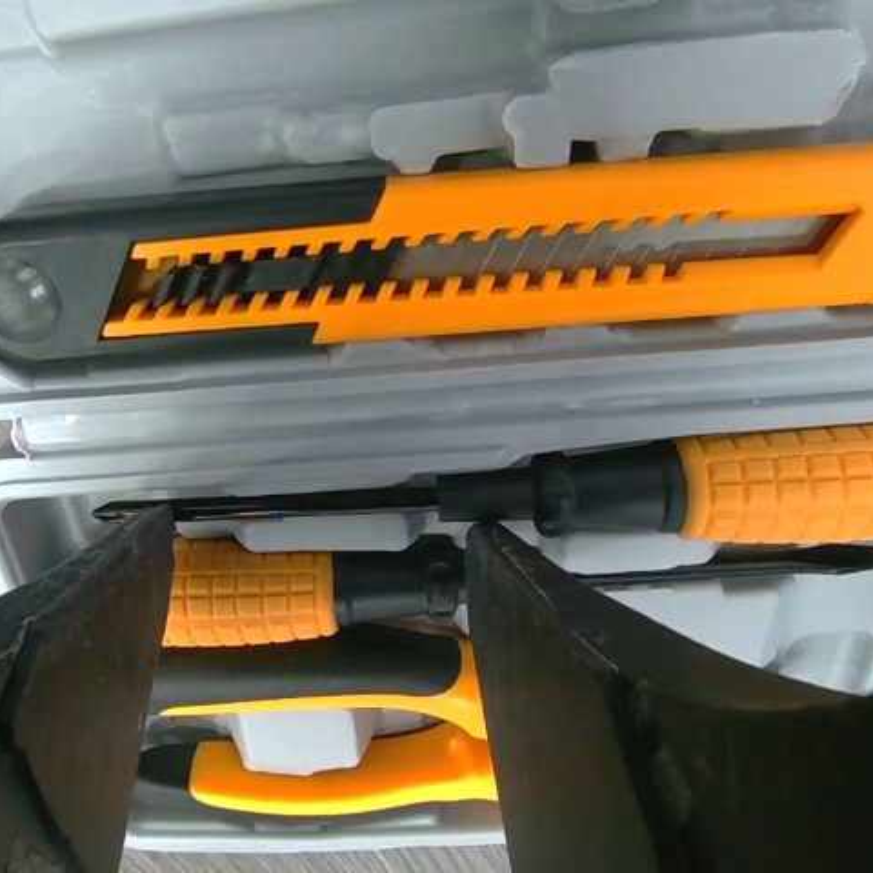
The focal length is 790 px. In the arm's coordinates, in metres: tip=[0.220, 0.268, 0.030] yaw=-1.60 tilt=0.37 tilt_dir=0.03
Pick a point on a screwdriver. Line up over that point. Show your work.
Screwdriver: at (839, 482)
Going straight down, the gripper lands at: (315, 527)
Gap right in the picture ~ 0.089 m
Gap up in the picture ~ 0.018 m
Picture right, in the arm's axes = (cos(yaw), sin(yaw)) = (cos(-1.60), sin(-1.60)) = (-0.029, -1.000)
Picture up, in the arm's axes = (-sin(yaw), cos(yaw)) = (1.000, -0.029)
Move = gap right * picture right + gap up * picture up = 0.089 * (-0.029, -1.000) + 0.018 * (1.000, -0.029) = (0.015, -0.090) m
New position = tip + move = (0.220, 0.268) + (0.015, -0.090) = (0.235, 0.178) m
Length of the move = sqrt(0.015**2 + (-0.090)**2) = 0.091 m
Lined up before the move (within 0.02 m)? 0.091 >= 0.02, so no
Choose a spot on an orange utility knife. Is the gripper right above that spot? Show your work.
Orange utility knife: at (864, 222)
Going straight down, the gripper lands at: (315, 527)
Gap right in the picture ~ 0.078 m
Gap up in the picture ~ 0.060 m
Picture right, in the arm's axes = (cos(yaw), sin(yaw)) = (cos(-1.60), sin(-1.60)) = (-0.029, -1.000)
Picture up, in the arm's axes = (-sin(yaw), cos(yaw)) = (1.000, -0.029)
Move = gap right * picture right + gap up * picture up = 0.078 * (-0.029, -1.000) + 0.060 * (1.000, -0.029) = (0.058, -0.080) m
New position = tip + move = (0.220, 0.268) + (0.058, -0.080) = (0.278, 0.188) m
Length of the move = sqrt(0.058**2 + (-0.080)**2) = 0.099 m
Lined up (within 0.02 m)? 0.099 >= 0.02, so no
